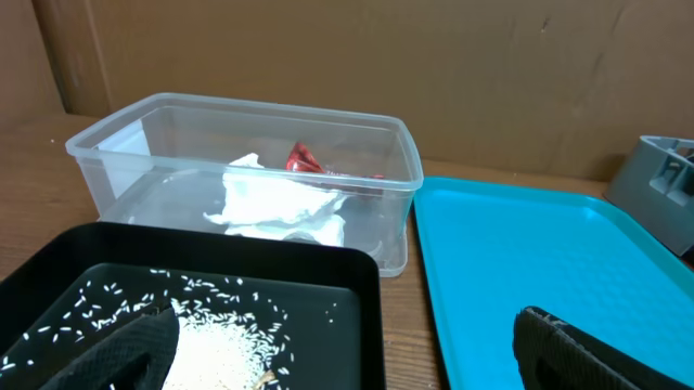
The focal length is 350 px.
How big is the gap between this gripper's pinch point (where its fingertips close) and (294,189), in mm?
221

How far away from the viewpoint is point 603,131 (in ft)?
1.902

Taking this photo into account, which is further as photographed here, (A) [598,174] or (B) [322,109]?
(A) [598,174]

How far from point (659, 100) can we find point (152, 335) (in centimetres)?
73.3

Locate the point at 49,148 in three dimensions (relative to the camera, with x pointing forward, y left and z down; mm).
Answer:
(504, 433, -69)

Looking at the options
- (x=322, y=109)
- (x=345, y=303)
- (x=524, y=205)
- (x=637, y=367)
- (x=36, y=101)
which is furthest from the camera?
(x=36, y=101)

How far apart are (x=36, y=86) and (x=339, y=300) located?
2.163ft

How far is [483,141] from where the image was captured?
60.4cm

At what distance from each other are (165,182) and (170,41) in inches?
14.84

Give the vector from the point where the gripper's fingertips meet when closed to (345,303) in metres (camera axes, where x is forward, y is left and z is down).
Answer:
(0.218, 0.002, 0.062)

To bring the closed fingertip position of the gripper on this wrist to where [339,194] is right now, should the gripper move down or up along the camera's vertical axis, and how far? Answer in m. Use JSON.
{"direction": "up", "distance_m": 0.035}

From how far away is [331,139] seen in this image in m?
0.471

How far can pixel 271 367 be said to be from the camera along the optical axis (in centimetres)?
25.3

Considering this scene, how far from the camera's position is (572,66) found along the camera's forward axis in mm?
531

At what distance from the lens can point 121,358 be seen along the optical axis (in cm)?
7.2

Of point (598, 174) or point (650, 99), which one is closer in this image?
point (650, 99)

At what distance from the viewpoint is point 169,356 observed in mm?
92

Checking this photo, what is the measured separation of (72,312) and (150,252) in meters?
0.070

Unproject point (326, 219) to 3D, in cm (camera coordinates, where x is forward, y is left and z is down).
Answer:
(32.9, 2.0, 2.1)

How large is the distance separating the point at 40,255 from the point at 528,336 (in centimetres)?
33.7

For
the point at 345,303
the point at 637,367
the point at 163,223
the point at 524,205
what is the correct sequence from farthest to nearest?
the point at 524,205 → the point at 163,223 → the point at 345,303 → the point at 637,367

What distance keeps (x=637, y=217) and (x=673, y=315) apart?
0.680 ft

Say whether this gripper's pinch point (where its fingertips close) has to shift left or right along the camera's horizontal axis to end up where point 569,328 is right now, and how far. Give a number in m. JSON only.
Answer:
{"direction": "right", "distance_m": 0.050}

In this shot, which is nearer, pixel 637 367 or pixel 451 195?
pixel 637 367

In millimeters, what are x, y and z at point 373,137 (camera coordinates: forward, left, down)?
(464, -33, -78)

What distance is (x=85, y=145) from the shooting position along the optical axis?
1.025 feet

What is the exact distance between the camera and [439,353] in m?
0.282
